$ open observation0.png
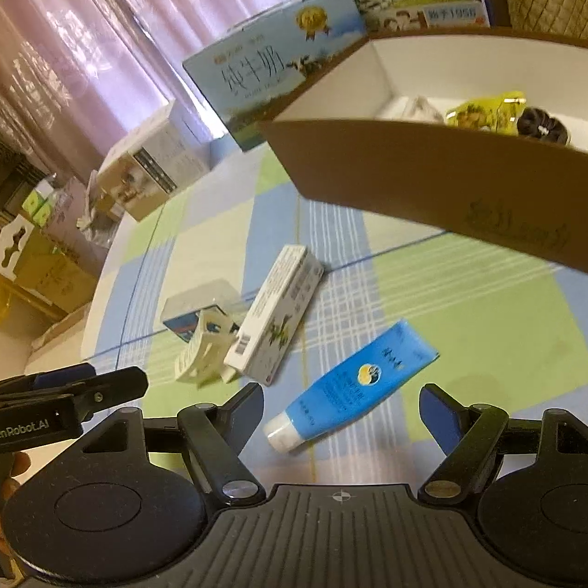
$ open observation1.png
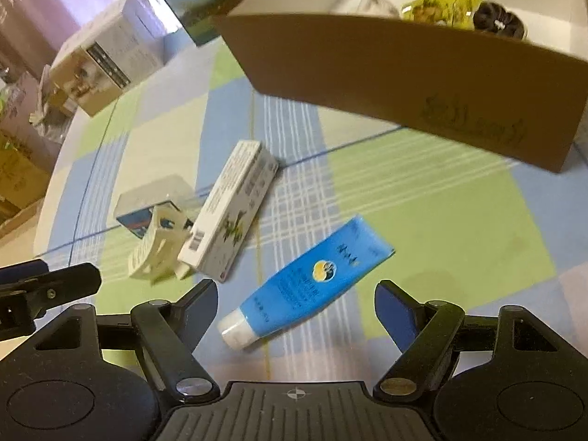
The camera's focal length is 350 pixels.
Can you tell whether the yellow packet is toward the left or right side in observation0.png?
right
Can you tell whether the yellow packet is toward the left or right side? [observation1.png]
right
